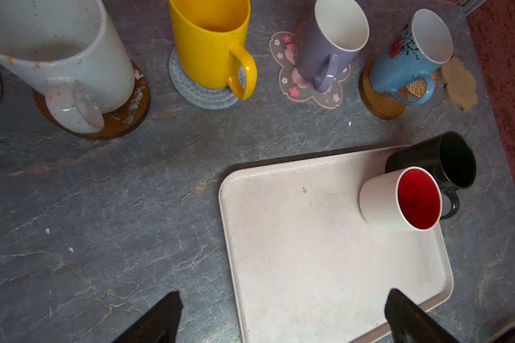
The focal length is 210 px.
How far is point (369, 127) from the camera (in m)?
0.39
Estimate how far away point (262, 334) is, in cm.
27.1
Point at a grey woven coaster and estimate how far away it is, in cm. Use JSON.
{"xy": [202, 96], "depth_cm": 29.0}
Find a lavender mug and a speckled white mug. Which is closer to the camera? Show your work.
Lavender mug: pixel (336, 31), depth ~ 33.8 cm
Speckled white mug: pixel (54, 41), depth ~ 21.8 cm
Comparison: 21.8 < 33.8
Answer: speckled white mug
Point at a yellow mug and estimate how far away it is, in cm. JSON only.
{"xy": [206, 50], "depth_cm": 22.2}
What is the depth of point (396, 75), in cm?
33.8
